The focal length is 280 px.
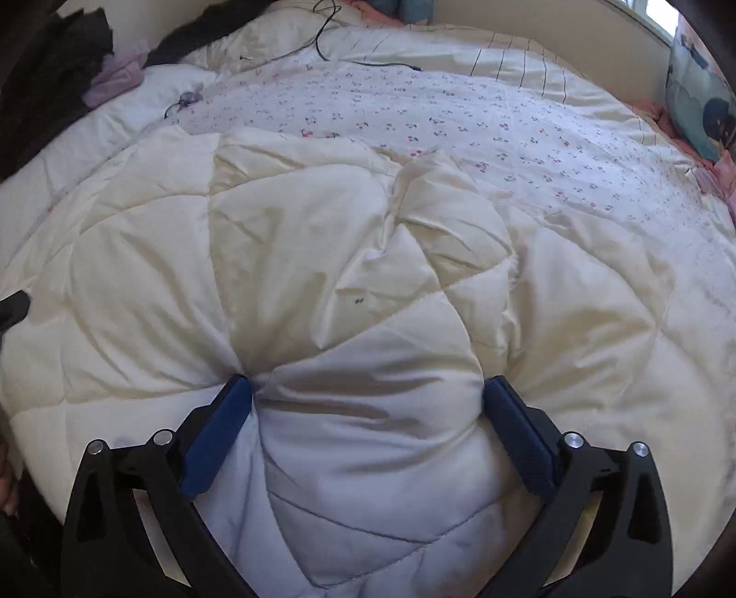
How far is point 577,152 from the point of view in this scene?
251mm

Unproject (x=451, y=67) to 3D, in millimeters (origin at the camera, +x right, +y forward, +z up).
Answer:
(165, 392, 449)

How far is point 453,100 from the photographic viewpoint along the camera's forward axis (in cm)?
30.2

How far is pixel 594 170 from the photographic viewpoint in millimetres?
233

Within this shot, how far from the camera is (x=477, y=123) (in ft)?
0.861

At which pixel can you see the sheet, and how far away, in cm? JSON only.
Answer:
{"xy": [460, 120], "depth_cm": 26.4}

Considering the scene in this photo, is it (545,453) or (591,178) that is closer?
(545,453)

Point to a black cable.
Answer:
(317,43)

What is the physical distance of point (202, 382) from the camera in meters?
0.115

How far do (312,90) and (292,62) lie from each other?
0.195 meters

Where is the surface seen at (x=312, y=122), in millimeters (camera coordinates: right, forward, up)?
(-61, 270, 200)

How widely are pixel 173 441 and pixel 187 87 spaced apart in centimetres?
66.3

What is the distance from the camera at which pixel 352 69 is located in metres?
0.375

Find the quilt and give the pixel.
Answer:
(368, 275)

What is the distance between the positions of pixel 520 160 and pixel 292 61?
0.497m

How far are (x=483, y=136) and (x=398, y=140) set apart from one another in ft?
0.313

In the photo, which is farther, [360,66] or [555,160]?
[360,66]

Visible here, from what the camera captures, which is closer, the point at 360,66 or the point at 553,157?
the point at 553,157

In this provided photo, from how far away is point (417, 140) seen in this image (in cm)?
24.0

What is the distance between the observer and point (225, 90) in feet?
1.187
